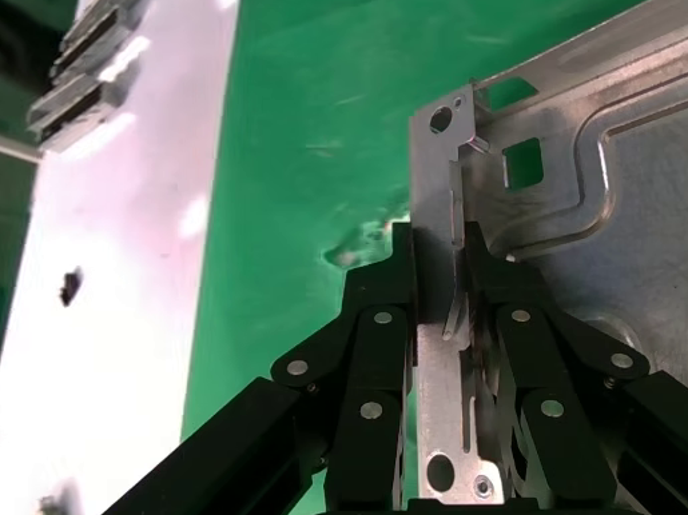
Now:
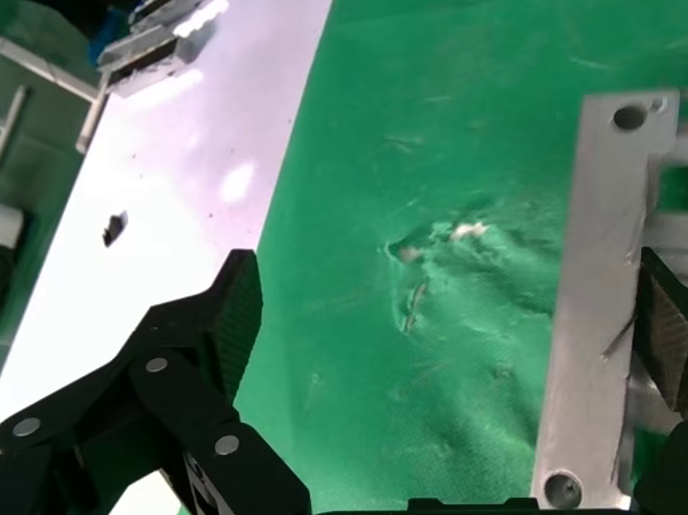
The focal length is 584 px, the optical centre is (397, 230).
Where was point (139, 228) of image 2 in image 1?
[96, 282]
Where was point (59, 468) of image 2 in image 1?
on the gripper
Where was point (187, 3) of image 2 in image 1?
[107, 47]
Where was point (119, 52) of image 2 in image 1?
[46, 108]
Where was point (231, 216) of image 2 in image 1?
[183, 253]
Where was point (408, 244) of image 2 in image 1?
[344, 249]
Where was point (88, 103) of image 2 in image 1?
[34, 164]
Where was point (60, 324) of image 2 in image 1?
[31, 393]
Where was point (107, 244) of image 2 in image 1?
[66, 304]
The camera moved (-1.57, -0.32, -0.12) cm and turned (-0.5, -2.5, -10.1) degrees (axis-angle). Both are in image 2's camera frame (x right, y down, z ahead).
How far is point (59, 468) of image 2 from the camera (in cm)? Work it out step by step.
Same point in image 1: it moves with the camera, so can't triangulate
Estimated depth ≈ 9.2 cm
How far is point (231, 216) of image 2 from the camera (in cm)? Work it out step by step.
Same point in image 1: (183, 253)
Lens distortion: small
With the camera's turn undone = (183, 253) rotated by (0.5, 2.5, 10.1) degrees = (211, 213)
Disparity in x = 211 - 231 = -20 px
Pixels from centre = 211 - 397 = -186 px
Depth = (focal length * move right - pixels from centre * move ahead) / disparity = (584 * (-1.57) - (-186) * (-0.12)) / (-20) = (-916.88 - 22.32) / (-20) = -939.2 / (-20) = 47.0 cm
